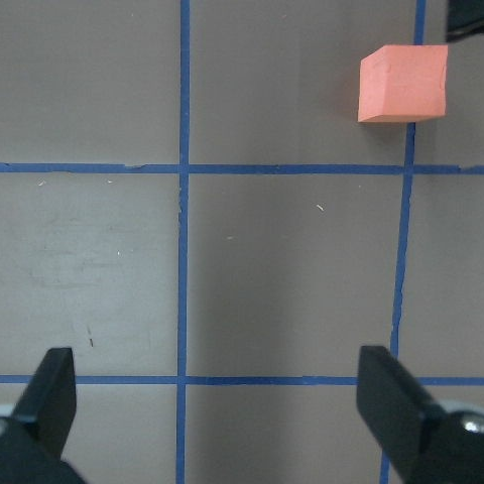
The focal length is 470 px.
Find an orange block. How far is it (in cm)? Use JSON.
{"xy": [400, 85], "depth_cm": 43.5}
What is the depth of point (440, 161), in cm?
50.4
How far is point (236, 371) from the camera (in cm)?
53.9
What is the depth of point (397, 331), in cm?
53.1
